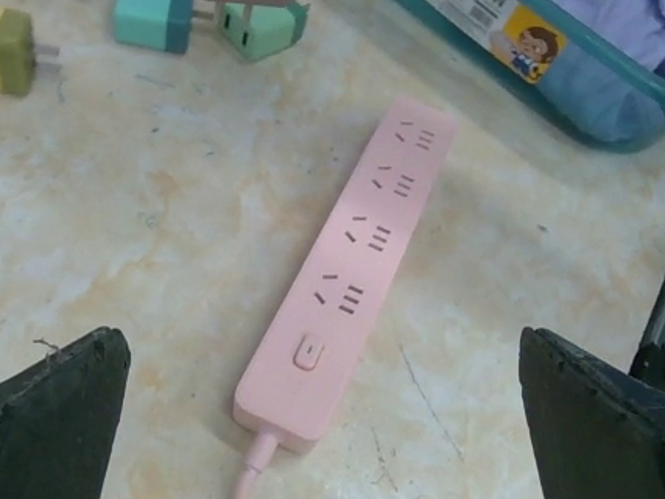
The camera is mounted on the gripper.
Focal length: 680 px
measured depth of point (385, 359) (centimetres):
35.5
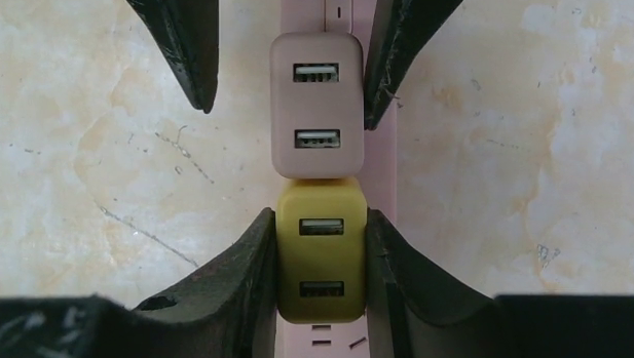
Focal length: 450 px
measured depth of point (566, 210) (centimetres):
20.5
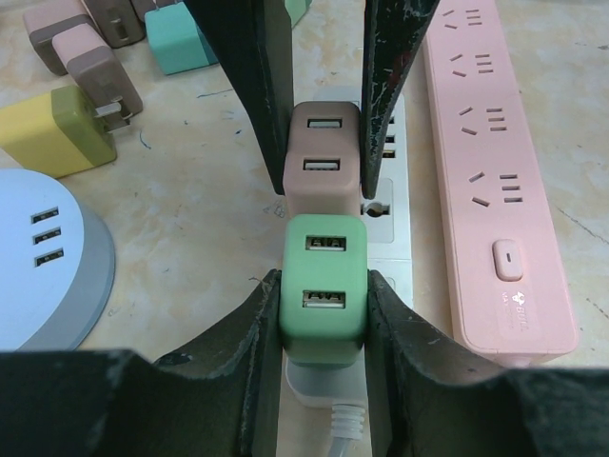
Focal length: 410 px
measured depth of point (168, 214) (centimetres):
22.8
